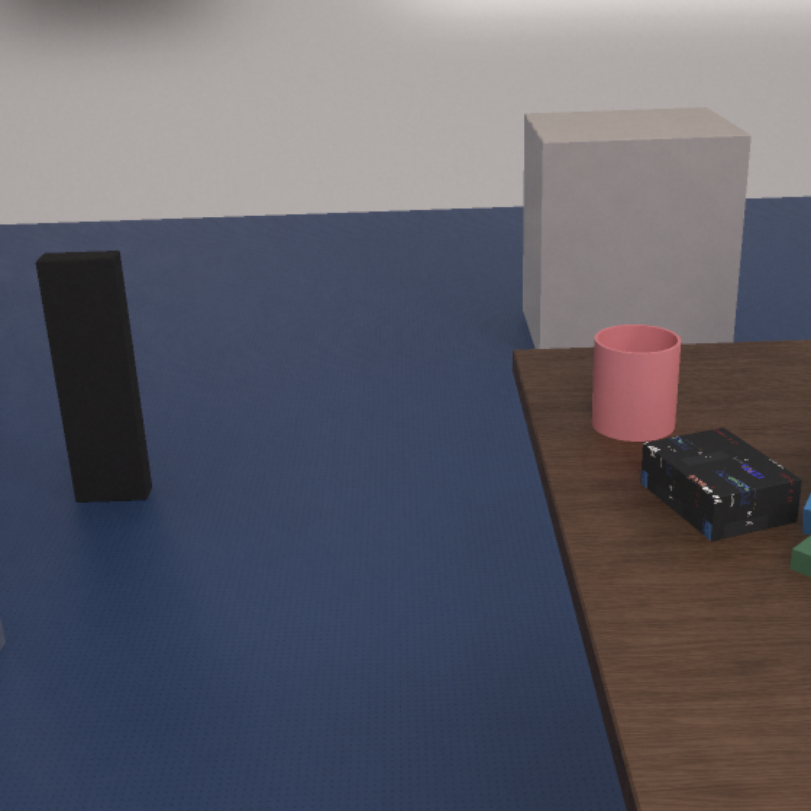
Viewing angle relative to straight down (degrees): 66 degrees
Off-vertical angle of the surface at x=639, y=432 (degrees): 0 degrees
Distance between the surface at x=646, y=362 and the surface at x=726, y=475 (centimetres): 17.1 cm
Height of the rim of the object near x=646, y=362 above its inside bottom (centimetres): 9.1 cm
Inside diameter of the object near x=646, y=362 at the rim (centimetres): 7.9 cm
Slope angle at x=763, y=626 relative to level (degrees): 0 degrees
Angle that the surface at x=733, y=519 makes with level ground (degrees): 90 degrees
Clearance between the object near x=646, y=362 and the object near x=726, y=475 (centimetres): 7.7 cm
